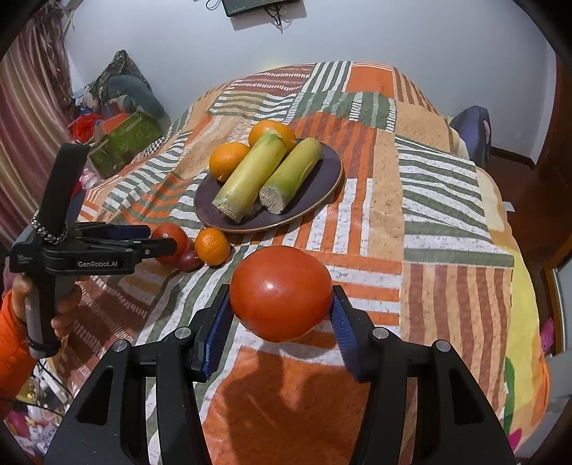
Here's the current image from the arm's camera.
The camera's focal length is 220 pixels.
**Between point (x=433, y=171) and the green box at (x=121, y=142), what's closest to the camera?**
Point (x=433, y=171)

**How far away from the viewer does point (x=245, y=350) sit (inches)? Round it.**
6 in

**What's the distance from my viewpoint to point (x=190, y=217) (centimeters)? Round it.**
28 cm

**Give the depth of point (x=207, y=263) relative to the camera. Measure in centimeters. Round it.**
21 cm

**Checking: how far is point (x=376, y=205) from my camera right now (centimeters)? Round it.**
19 cm

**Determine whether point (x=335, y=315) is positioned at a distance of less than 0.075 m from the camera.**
No

